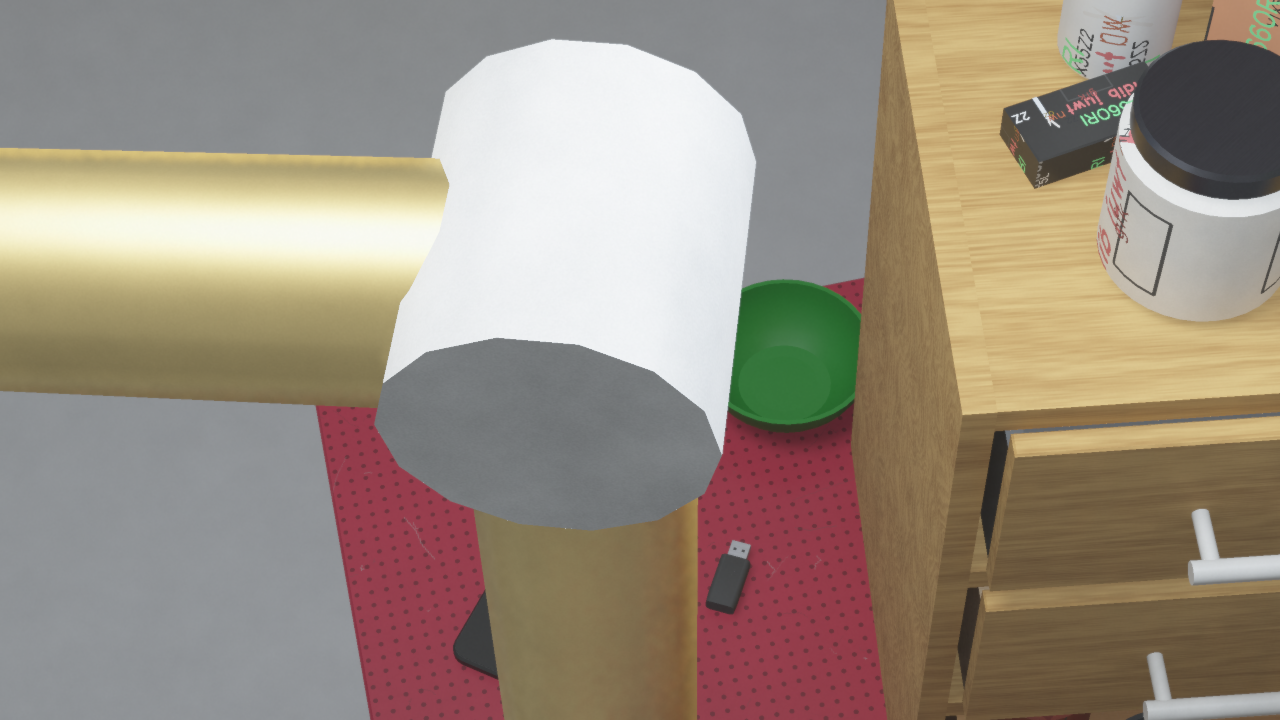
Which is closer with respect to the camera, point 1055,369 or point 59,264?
point 59,264

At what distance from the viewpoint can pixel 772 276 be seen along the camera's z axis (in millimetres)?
2400

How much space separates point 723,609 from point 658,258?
2.588 feet

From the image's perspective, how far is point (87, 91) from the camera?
8.435 ft

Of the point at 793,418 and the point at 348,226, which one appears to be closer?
the point at 348,226

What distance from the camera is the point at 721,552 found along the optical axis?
4.784 feet

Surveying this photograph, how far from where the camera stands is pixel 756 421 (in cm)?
146.6

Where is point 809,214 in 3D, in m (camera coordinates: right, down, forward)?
(0.175, -0.151, 2.444)

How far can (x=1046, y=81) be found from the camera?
1107 mm

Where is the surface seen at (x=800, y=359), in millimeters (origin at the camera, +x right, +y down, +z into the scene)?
(104, 0, 1534)

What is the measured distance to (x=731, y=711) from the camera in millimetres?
1396

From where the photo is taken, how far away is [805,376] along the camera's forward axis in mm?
1526

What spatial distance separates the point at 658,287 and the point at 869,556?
0.80m

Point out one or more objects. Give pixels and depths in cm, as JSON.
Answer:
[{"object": "bowl", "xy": [793, 356], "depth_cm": 153.6}, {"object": "plug", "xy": [729, 579], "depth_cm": 143.5}]

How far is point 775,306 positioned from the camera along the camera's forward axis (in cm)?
153.4

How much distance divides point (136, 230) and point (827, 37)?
6.383 feet

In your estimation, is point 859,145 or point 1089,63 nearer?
point 1089,63

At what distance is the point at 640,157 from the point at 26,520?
1.70m
